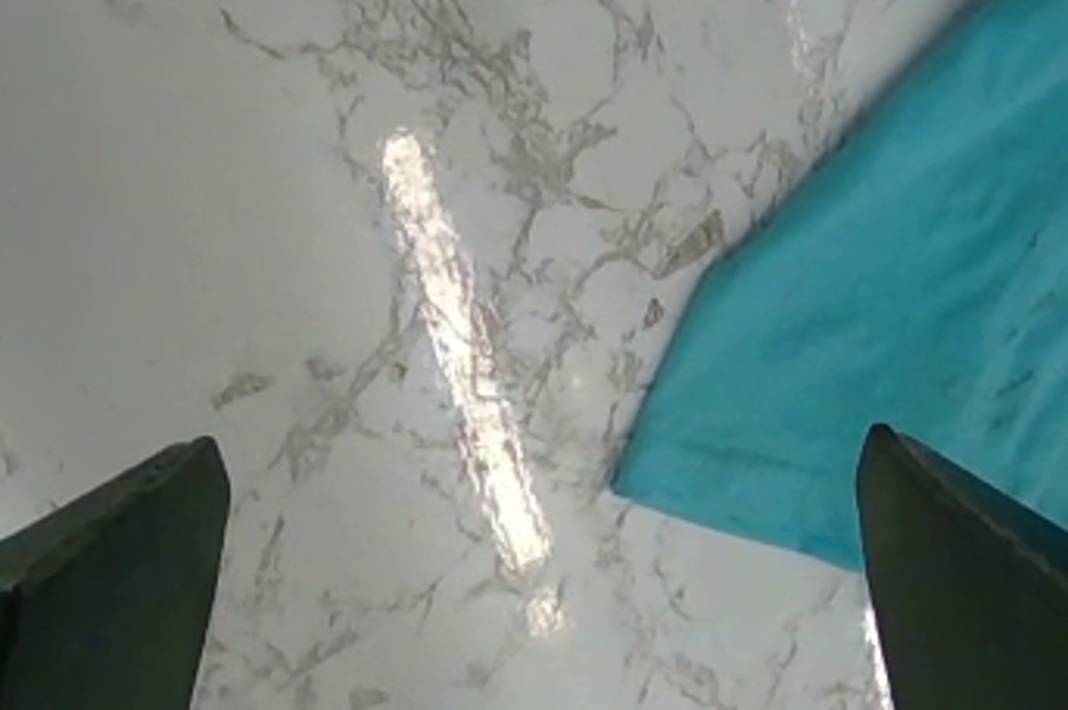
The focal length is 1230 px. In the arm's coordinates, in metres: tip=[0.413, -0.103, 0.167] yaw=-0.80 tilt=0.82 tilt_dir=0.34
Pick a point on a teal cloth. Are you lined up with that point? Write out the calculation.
Teal cloth: at (1004, 263)
Where the gripper would land, going straight down: (276, 301)
Offset right in the picture ~ 0.228 m
Offset up in the picture ~ -0.003 m
Picture right, in the arm's axes = (cos(yaw), sin(yaw)) = (cos(-0.80), sin(-0.80)) = (0.697, -0.717)
Picture up, in the arm's axes = (-sin(yaw), cos(yaw)) = (0.717, 0.697)
Move = offset right * picture right + offset up * picture up = 0.228 * (0.697, -0.717) + (-0.003) * (0.717, 0.697) = (0.157, -0.166) m
Goal = tip + move = (0.413, -0.103) + (0.157, -0.166) = (0.570, -0.269) m
Distance to move = sqrt(0.157**2 + (-0.166)**2) = 0.228 m
Lined up (within 0.02 m)? 0.228 >= 0.02, so no
